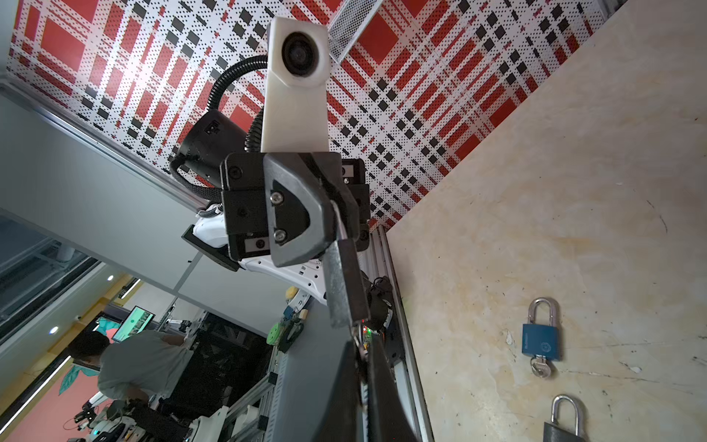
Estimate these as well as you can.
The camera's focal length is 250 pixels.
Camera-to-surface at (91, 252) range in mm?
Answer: Approx. 813 millimetres
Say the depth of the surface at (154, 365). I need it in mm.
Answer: Approx. 1926 millimetres
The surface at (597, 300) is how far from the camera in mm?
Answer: Approx. 289 millimetres
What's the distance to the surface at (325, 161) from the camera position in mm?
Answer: Approx. 152 millimetres
